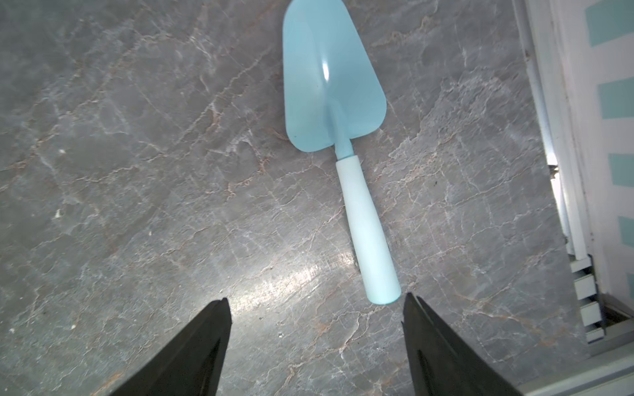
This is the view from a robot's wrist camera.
Query: Need the left-right offset of the shovel near 335,108 wrt the fingertips. Use cm.
Result: right 1.5 centimetres
Query: From the fingertips, how far forward (along the gripper axis) is the shovel near 335,108? Use cm.
Result: 10.4 centimetres
Query: Say whether I should move up or down, in my camera's view, to point at the shovel near 335,108.
Result: up
